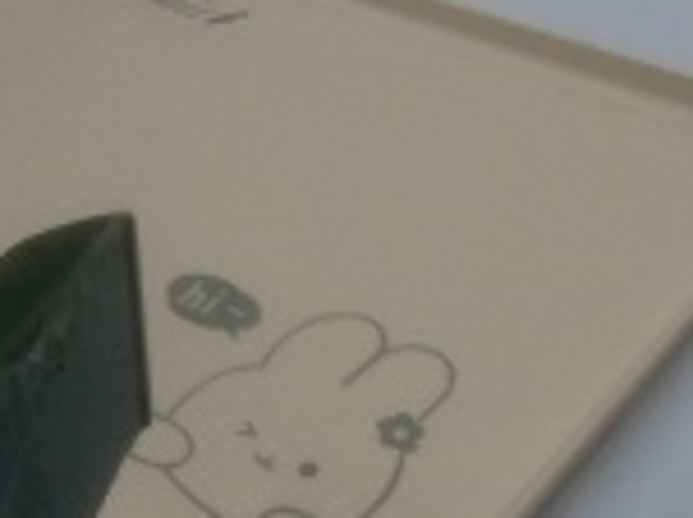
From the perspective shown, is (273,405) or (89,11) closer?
(273,405)

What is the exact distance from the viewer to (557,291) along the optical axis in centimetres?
28.0

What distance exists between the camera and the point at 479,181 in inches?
12.86

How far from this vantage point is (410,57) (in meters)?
0.40

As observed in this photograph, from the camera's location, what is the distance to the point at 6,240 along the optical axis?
0.32m

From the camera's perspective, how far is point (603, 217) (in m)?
0.31

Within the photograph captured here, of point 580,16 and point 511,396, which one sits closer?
point 511,396

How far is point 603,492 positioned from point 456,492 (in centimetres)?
3.7

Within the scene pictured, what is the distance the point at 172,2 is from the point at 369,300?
0.732 feet

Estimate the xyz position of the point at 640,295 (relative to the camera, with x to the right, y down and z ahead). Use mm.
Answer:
(83, 10, 276)

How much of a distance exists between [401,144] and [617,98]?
3.33 inches

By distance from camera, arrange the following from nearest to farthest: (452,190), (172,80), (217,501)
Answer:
(217,501) < (452,190) < (172,80)

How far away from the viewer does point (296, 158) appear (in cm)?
34.4

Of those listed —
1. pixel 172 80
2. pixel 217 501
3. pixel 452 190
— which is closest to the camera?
pixel 217 501

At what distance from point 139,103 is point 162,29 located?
0.06 metres

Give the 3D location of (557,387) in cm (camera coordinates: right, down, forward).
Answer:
(5.3, 3.2, 25.0)

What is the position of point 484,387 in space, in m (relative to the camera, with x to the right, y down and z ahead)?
(0.035, 0.032, 0.252)

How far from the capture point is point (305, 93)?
378mm

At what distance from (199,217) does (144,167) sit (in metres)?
0.04

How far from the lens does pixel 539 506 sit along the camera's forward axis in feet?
0.73

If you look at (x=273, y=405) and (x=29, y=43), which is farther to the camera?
(x=29, y=43)

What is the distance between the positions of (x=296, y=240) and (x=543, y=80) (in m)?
0.13

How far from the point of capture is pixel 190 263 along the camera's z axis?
0.30 meters
